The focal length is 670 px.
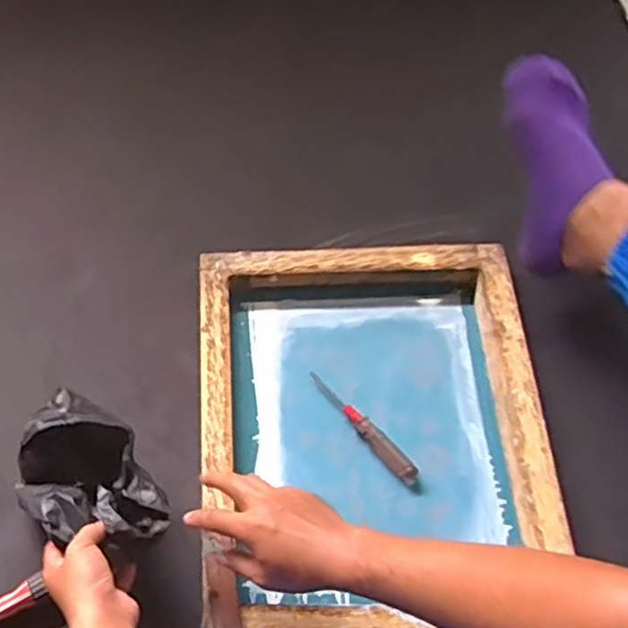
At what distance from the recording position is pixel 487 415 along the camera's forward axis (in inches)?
32.06

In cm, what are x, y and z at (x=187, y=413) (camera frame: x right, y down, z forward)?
(-15.2, 12.0, 77.1)

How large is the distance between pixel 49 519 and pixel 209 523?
162mm

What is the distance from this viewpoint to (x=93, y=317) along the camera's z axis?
0.82 m

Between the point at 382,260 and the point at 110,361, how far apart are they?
35.6 cm

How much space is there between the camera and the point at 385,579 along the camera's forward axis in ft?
1.65

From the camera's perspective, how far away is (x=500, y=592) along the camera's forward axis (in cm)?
44.4

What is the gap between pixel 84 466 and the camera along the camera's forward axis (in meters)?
0.64

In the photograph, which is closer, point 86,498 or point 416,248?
point 86,498

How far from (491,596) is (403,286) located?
484mm

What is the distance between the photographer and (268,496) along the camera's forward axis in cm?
58.7

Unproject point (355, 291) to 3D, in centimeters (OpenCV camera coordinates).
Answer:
(4.1, -2.0, 88.0)

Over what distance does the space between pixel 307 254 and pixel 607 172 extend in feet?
1.03

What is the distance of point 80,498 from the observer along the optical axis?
0.61 meters

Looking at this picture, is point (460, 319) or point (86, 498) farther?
point (460, 319)

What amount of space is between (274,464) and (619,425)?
0.35 metres

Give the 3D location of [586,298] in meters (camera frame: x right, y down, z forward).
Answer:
(0.277, -0.004, 0.819)

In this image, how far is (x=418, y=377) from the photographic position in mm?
824

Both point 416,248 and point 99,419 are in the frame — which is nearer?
point 99,419

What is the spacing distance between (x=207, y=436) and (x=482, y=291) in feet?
1.23

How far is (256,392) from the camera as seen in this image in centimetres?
80.5
